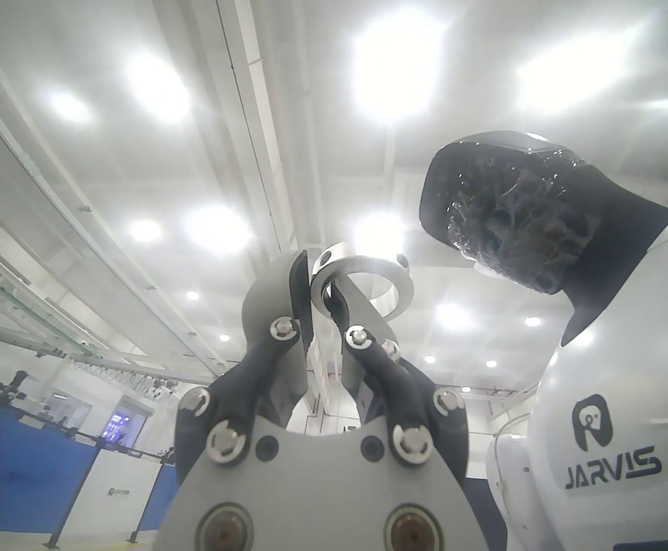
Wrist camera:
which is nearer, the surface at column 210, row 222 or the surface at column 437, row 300 surface at column 210, row 222
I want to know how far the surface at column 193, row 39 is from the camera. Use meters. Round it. 2.7
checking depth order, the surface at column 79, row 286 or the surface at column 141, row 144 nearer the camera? surface at column 141, row 144
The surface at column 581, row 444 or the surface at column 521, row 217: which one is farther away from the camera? surface at column 521, row 217
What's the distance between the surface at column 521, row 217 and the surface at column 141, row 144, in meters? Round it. 4.3
